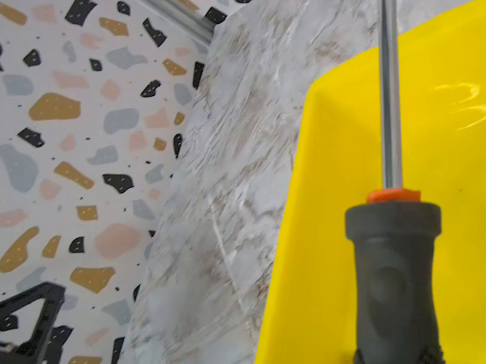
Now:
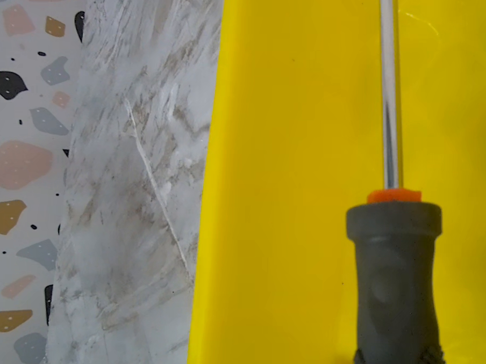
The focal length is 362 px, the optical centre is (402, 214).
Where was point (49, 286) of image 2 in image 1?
[119, 338]
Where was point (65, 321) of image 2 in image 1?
[132, 363]
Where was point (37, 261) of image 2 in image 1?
[114, 316]
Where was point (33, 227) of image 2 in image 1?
[116, 289]
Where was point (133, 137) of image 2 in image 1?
[211, 220]
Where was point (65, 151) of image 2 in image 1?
[151, 232]
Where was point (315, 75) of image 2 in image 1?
[339, 182]
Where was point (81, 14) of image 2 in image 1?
[178, 136]
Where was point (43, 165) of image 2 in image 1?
[132, 242]
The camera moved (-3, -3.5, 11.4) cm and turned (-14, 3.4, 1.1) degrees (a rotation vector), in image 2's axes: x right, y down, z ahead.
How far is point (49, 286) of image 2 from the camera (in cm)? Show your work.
Match in image 1: (119, 338)
Lens distortion: small, but non-square pixels can throw off triangulation
Depth by eye ~ 48.0 cm
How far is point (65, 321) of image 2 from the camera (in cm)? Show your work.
Match in image 1: (132, 363)
Lens distortion: small, but non-square pixels can throw off triangulation
Depth by eye ~ 40.6 cm
